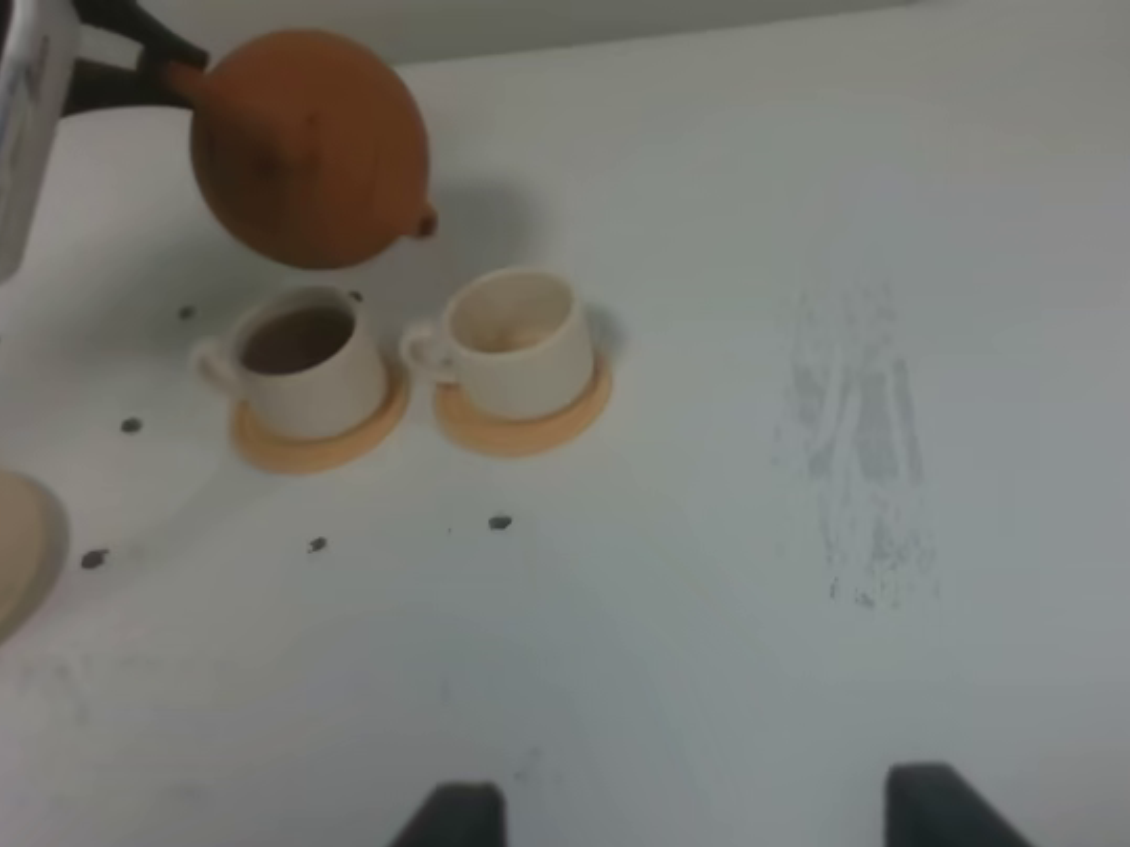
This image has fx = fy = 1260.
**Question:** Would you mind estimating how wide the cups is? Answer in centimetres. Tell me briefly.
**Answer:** The width across the cups works out to 5.5 cm.

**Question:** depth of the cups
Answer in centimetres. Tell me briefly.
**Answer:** Relative to the camera, the cups sits at a depth of 52.0 cm.

